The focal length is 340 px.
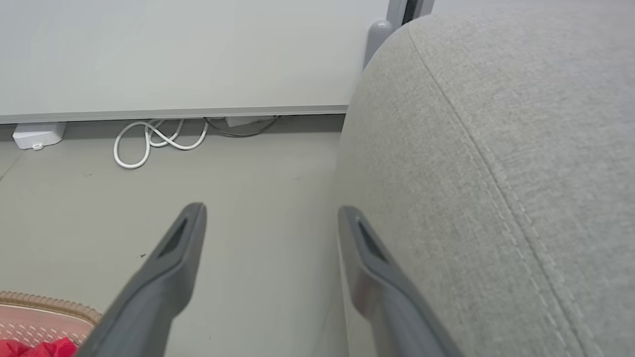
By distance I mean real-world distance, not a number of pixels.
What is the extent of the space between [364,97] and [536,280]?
0.232 m

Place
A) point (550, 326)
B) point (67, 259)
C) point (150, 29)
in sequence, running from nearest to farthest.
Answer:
point (550, 326) → point (67, 259) → point (150, 29)

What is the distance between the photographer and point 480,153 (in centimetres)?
18.0

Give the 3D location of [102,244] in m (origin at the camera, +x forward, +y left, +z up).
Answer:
(0.495, 0.349, -0.107)

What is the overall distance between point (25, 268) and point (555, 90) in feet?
2.172

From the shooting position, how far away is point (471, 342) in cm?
13.6

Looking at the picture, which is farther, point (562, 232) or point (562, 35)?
point (562, 35)

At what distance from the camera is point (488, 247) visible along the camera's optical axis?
0.489ft

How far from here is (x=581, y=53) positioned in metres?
0.220

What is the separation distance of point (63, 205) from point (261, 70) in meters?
0.440

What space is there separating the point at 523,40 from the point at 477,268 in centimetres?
17.5

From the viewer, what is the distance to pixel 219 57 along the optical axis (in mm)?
590

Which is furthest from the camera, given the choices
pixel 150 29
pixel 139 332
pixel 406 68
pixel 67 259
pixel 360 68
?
pixel 360 68

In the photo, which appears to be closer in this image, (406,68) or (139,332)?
(139,332)

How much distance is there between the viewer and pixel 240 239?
52.8 cm

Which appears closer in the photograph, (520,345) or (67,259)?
(520,345)

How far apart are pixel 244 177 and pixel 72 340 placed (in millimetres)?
390

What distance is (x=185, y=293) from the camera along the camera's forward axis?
0.262 ft

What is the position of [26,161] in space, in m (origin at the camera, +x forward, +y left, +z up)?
(0.621, 0.611, 0.040)

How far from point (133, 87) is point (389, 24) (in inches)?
18.71

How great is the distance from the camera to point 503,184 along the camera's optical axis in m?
0.162

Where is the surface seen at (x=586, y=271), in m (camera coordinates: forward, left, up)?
(0.124, -0.094, -0.033)

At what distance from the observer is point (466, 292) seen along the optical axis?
5.79 inches
